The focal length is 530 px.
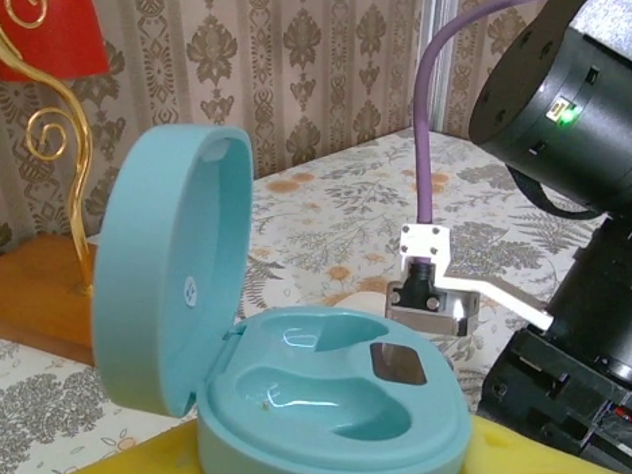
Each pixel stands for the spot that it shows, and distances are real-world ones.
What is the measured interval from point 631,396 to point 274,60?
0.580m

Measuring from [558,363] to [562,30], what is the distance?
117mm

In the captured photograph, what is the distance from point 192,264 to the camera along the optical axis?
88 millimetres

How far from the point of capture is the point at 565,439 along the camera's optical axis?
0.638 feet

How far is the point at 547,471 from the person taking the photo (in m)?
0.067

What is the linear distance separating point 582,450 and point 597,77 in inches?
5.36

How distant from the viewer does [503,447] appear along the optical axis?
73 mm

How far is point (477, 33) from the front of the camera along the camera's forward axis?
2.723 feet

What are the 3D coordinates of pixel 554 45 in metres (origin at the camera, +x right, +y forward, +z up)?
(0.081, 0.178, 0.065)

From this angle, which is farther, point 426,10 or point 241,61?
point 426,10

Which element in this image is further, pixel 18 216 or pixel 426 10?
pixel 426 10

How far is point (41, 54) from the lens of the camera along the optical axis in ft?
1.293

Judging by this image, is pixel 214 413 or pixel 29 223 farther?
pixel 29 223

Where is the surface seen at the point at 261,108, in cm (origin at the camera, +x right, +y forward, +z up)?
(-6.9, 67.1, 16.1)

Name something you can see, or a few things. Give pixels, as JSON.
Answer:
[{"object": "charging case", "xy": [335, 436]}]

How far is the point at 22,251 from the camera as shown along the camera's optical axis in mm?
472

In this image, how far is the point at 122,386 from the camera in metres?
0.063

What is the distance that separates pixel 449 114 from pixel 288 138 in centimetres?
33.6
